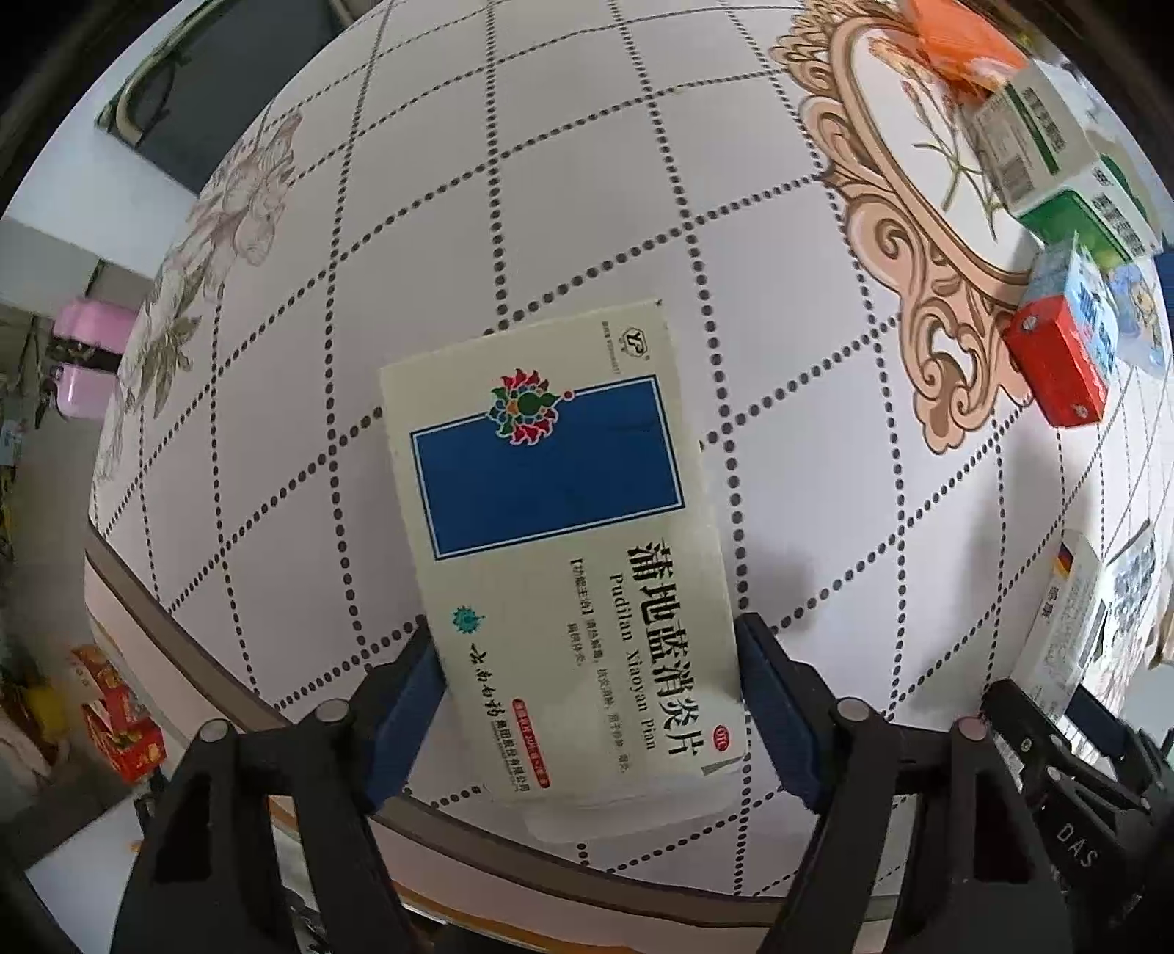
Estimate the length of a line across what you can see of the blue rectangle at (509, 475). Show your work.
Physical size ≈ 6.1 cm
Endpoints: (421, 495), (671, 440)
Size in the image = sqrt((671 - 421)^2 + (495 - 440)^2) = 256 px
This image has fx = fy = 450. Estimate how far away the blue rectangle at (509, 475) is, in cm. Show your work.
Depth = focal length * physical size / size in the image = 450 * 6.1 / 256 = 10.7 cm
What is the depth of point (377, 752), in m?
0.068
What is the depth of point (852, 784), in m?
0.054
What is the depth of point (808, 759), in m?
0.067
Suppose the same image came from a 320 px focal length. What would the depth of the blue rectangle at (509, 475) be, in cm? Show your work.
Depth = focal length * physical size / size in the image = 320 * 6.1 / 256 = 7.6 cm
